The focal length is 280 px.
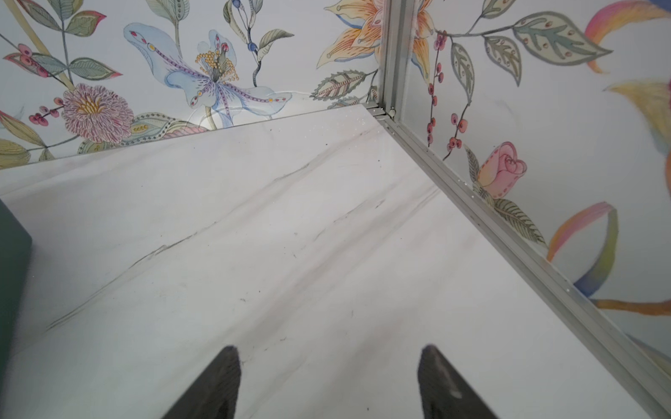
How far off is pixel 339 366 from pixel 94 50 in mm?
484

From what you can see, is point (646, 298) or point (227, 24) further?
point (227, 24)

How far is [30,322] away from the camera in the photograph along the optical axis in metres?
0.211

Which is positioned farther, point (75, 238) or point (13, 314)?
point (75, 238)

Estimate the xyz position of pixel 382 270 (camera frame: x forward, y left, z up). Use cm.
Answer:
(24.0, -3.8, -4.7)

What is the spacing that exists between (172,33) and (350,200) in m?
0.345

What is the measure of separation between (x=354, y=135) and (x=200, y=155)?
211mm

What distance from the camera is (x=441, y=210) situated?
287mm

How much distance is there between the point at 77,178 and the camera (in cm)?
34.4

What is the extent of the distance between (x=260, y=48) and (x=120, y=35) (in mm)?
187

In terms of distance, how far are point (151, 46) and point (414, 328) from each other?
472 millimetres

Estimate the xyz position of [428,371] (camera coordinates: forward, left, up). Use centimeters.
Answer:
(9.0, -2.8, -4.6)

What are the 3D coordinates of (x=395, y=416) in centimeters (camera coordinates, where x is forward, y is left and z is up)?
(16.9, -3.4, -11.2)

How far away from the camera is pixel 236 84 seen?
1.482 feet

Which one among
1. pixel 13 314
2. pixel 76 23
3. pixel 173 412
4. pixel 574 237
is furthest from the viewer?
pixel 76 23

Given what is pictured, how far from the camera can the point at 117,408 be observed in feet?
0.566

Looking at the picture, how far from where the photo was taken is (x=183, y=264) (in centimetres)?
24.7

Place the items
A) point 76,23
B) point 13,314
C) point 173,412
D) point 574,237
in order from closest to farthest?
point 173,412
point 13,314
point 574,237
point 76,23

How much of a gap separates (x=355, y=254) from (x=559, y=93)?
222mm

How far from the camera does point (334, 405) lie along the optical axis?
6.82 inches

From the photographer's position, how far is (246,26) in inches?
16.09

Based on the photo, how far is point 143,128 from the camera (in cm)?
43.8

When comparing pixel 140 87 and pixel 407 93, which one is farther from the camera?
pixel 407 93
